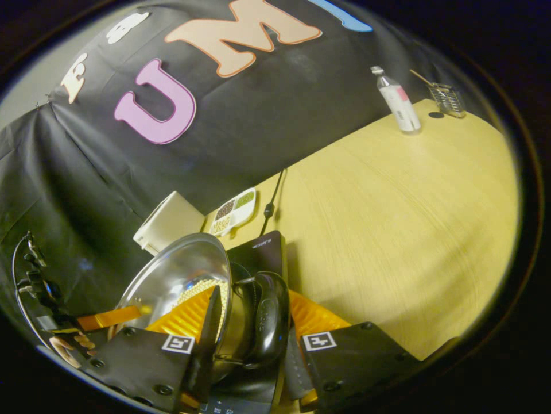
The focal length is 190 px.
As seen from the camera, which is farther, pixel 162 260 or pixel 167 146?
pixel 167 146

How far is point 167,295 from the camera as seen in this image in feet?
0.776

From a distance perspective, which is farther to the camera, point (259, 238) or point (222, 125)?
point (222, 125)

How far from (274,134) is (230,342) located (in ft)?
1.720

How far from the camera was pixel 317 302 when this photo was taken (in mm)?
207

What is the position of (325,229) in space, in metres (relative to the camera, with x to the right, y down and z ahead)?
(0.085, 0.041, 0.300)

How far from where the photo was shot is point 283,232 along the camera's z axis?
36.1cm

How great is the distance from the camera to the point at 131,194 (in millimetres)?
577

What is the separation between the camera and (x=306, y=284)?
0.783 feet

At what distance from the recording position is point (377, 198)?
0.898ft

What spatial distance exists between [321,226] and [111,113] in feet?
2.514

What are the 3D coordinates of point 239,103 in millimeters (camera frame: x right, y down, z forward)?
(-85, -323, 423)

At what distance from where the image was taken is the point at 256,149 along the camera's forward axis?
51.7 centimetres

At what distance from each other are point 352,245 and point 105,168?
2.828 ft

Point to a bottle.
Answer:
(397, 100)

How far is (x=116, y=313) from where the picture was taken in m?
0.140

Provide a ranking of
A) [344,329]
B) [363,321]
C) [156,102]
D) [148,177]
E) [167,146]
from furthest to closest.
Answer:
[148,177], [167,146], [156,102], [363,321], [344,329]

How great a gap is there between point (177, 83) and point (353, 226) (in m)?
0.592
